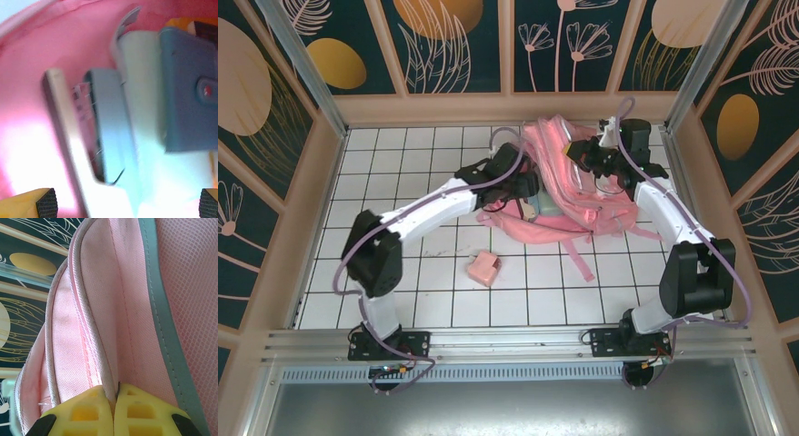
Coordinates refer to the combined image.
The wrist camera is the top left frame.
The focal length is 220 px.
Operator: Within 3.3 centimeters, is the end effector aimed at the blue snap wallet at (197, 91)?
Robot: no
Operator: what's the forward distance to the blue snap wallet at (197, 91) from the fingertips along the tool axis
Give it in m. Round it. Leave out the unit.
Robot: 0.11
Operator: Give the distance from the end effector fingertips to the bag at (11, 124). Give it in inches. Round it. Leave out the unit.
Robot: 6
